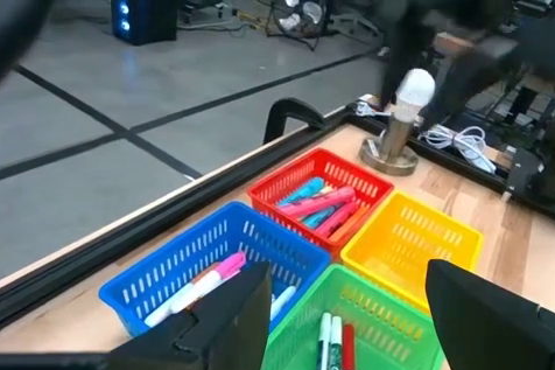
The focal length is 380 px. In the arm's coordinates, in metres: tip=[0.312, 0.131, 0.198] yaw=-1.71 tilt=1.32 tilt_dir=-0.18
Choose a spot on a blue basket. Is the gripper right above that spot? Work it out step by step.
Blue basket: pixel (234, 231)
Spot straight below the gripper: below the image
Gap right in the image ~ -0.066 m
Gap up in the image ~ 0.222 m
Image right, in the arm's axes = (cos(yaw), sin(yaw)) = (cos(-1.71), sin(-1.71)) = (-0.139, -0.990)
Image up, in the arm's axes = (-sin(yaw), cos(yaw)) = (0.990, -0.139)
Move = gap right * image right + gap up * image up = -0.066 * (-0.139, -0.990) + 0.222 * (0.990, -0.139) = (0.229, 0.034) m
Goal = tip + move = (0.312, 0.131) + (0.229, 0.034) = (0.541, 0.165) m
Length of the move = sqrt(0.229**2 + 0.034**2) = 0.232 m
Lined up (within 0.02 m)? 0.232 >= 0.02, so no
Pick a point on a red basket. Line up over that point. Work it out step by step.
Red basket: pixel (320, 163)
Spot straight below the gripper: below the image
Gap right in the image ~ 0.018 m
Gap up in the image ~ 0.372 m
Image right, in the arm's axes = (cos(yaw), sin(yaw)) = (cos(-1.71), sin(-1.71)) = (-0.139, -0.990)
Image up, in the arm's axes = (-sin(yaw), cos(yaw)) = (0.990, -0.139)
Move = gap right * image right + gap up * image up = 0.018 * (-0.139, -0.990) + 0.372 * (0.990, -0.139) = (0.366, -0.070) m
Goal = tip + move = (0.312, 0.131) + (0.366, -0.070) = (0.678, 0.061) m
Length of the move = sqrt(0.366**2 + (-0.070)**2) = 0.373 m
Lined up already (within 0.02 m)? 0.373 >= 0.02, so no
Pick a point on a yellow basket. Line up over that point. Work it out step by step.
Yellow basket: pixel (411, 235)
Spot straight below the gripper: below the image
Gap right in the image ~ 0.136 m
Gap up in the image ~ 0.289 m
Image right, in the arm's axes = (cos(yaw), sin(yaw)) = (cos(-1.71), sin(-1.71)) = (-0.139, -0.990)
Image up, in the arm's axes = (-sin(yaw), cos(yaw)) = (0.990, -0.139)
Move = gap right * image right + gap up * image up = 0.136 * (-0.139, -0.990) + 0.289 * (0.990, -0.139) = (0.267, -0.175) m
Goal = tip + move = (0.312, 0.131) + (0.267, -0.175) = (0.579, -0.044) m
Length of the move = sqrt(0.267**2 + (-0.175)**2) = 0.319 m
Lined up already (within 0.02 m)? 0.319 >= 0.02, so no
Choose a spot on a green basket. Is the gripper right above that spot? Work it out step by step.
Green basket: pixel (398, 348)
Spot straight below the gripper: below the image
Gap right in the image ~ 0.095 m
Gap up in the image ~ 0.127 m
Image right, in the arm's axes = (cos(yaw), sin(yaw)) = (cos(-1.71), sin(-1.71)) = (-0.139, -0.990)
Image up, in the arm's axes = (-sin(yaw), cos(yaw)) = (0.990, -0.139)
Move = gap right * image right + gap up * image up = 0.095 * (-0.139, -0.990) + 0.127 * (0.990, -0.139) = (0.113, -0.112) m
Goal = tip + move = (0.312, 0.131) + (0.113, -0.112) = (0.425, 0.019) m
Length of the move = sqrt(0.113**2 + (-0.112)**2) = 0.159 m
Lined up (within 0.02 m)? 0.159 >= 0.02, so no
